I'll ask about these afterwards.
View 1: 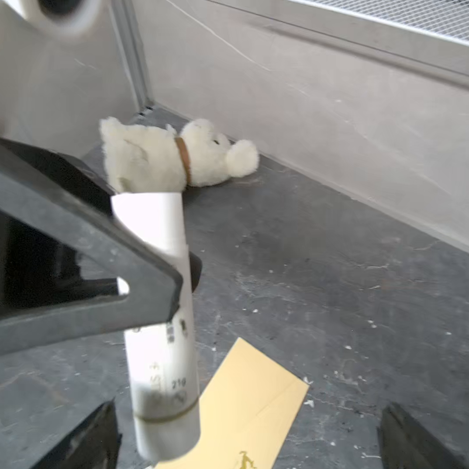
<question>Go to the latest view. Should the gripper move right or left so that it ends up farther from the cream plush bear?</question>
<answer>right</answer>
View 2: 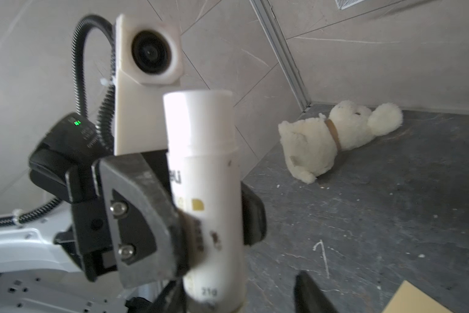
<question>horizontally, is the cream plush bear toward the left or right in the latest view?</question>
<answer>right</answer>
